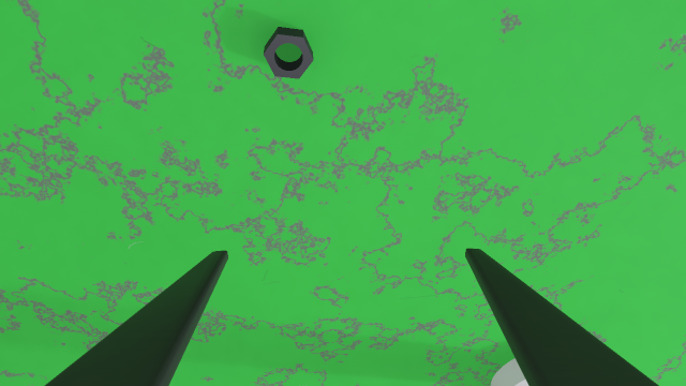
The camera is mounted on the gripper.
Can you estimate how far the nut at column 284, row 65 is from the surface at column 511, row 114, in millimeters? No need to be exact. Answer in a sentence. That's roughly 102 millimeters.
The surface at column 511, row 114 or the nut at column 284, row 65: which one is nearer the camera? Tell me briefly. The nut at column 284, row 65, it seems.
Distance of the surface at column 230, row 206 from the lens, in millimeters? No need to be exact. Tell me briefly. 217 millimeters.
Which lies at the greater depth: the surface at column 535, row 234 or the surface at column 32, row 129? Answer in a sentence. I'd go with the surface at column 535, row 234.
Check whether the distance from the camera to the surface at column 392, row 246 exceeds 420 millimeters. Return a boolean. false
